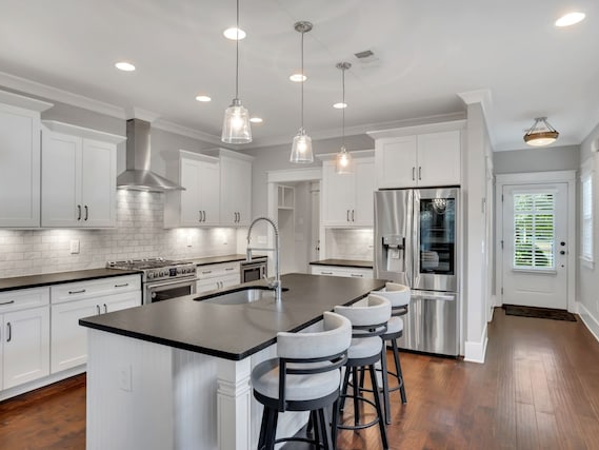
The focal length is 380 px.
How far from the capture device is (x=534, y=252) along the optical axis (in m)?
6.59

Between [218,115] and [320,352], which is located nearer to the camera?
[320,352]

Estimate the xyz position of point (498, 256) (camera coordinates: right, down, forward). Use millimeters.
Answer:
(3539, 562, 6839)

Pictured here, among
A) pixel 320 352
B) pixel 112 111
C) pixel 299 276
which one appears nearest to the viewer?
pixel 320 352

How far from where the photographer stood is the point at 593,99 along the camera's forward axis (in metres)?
4.16

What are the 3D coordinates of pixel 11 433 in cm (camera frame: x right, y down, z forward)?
(-198, 143, 259)

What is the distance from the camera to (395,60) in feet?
10.4

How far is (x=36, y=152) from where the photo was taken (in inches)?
135

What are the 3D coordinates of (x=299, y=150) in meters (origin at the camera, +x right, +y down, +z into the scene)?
(0.00, -0.58, 2.95)

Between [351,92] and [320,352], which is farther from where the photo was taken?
[351,92]

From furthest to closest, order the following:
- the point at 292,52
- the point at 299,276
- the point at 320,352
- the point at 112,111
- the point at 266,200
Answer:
the point at 266,200 → the point at 112,111 → the point at 299,276 → the point at 292,52 → the point at 320,352

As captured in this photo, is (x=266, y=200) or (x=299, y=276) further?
(x=266, y=200)

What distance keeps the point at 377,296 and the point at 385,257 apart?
204 centimetres

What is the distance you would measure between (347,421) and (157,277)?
251 centimetres

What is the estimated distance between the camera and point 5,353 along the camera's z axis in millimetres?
2994

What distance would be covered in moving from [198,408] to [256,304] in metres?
0.70

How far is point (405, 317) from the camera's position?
4371 mm

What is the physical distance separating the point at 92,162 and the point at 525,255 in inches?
266

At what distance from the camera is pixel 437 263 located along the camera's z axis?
14.0 ft

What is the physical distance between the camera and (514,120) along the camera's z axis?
16.3 feet

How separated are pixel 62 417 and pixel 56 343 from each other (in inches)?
30.2

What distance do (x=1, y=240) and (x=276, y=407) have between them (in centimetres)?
323

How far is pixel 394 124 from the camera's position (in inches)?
199
